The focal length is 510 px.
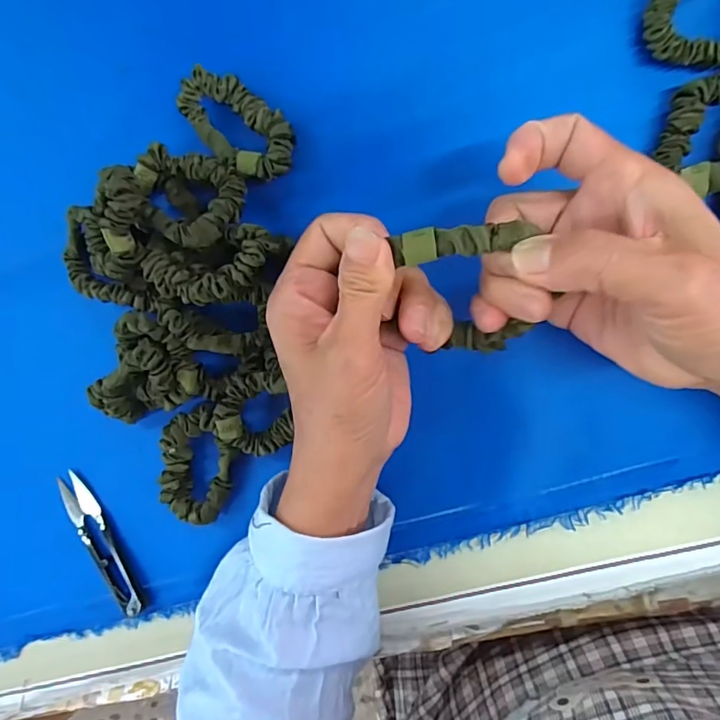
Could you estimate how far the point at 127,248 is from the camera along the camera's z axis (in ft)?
0.897

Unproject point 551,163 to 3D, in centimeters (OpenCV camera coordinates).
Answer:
(8.1, -8.3, 21.5)

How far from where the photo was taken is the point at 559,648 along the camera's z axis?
1.128 feet

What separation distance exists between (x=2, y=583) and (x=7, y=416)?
0.457 ft

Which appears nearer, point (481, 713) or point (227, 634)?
point (227, 634)

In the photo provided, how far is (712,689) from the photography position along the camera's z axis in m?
0.239

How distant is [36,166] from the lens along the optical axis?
47.2 centimetres

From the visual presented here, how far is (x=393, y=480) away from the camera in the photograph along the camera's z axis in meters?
0.309

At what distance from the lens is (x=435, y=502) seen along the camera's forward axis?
0.309 metres

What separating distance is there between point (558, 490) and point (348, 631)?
142mm

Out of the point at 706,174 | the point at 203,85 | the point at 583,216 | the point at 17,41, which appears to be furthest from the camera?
the point at 17,41

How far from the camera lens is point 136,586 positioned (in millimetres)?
338

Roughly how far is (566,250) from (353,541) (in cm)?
17.3

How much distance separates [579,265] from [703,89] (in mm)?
154

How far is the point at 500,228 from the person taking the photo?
0.697 ft

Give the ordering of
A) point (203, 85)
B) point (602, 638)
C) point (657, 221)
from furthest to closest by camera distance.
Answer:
point (602, 638), point (203, 85), point (657, 221)

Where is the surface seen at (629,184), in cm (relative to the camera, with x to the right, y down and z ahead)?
(10.3, -6.7, 19.4)

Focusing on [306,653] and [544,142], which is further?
[306,653]

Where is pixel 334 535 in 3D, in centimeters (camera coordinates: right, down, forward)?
(-1.3, 8.8, 25.4)

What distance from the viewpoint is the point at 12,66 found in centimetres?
43.4

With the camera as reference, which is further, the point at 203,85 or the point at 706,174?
the point at 203,85

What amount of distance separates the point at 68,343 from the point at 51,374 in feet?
0.107

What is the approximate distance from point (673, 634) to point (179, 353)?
14.01 inches
